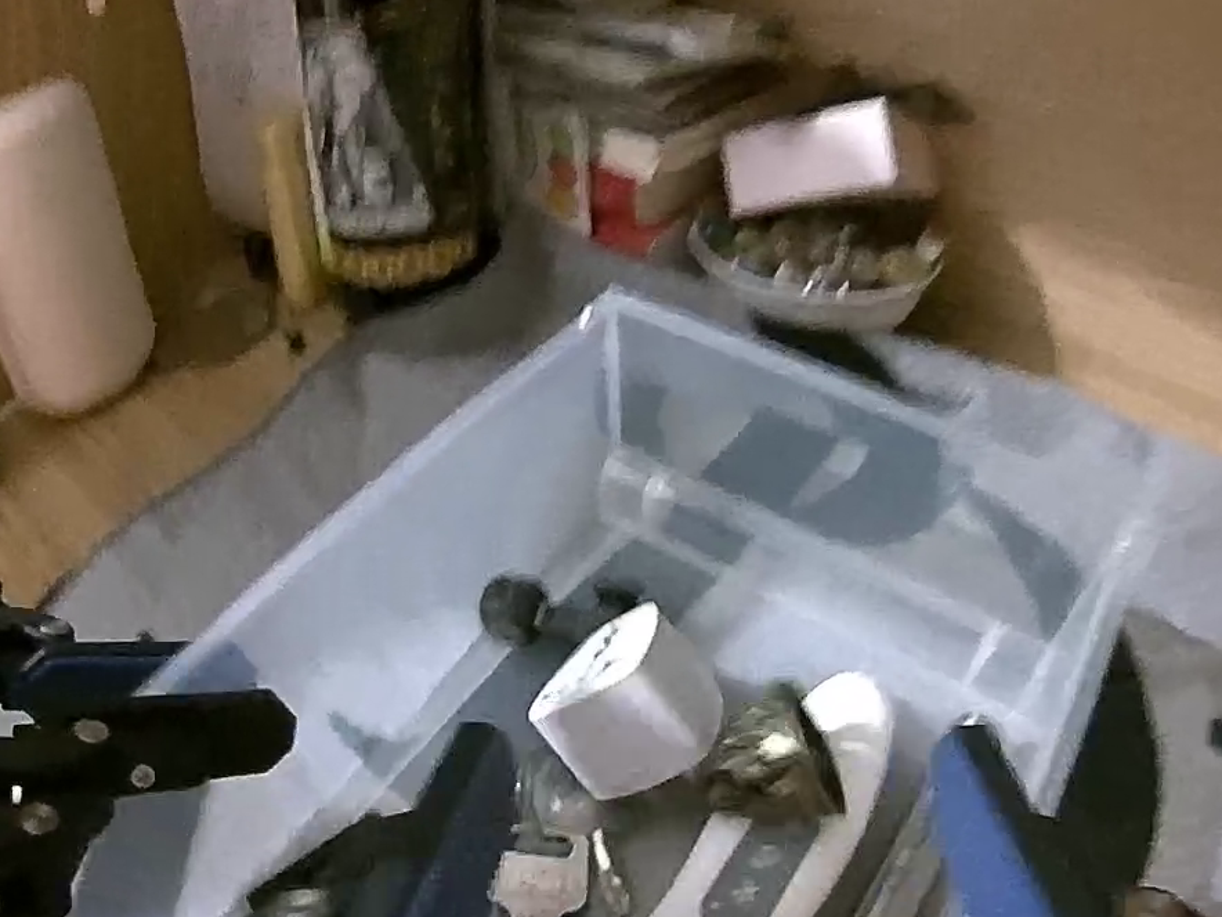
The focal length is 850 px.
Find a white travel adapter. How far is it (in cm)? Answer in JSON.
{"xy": [625, 710], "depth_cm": 18.7}
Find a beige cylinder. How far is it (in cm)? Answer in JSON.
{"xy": [44, 241], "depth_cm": 26.5}
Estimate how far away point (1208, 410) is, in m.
0.35
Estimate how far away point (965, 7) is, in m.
0.31
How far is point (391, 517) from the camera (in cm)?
19.2
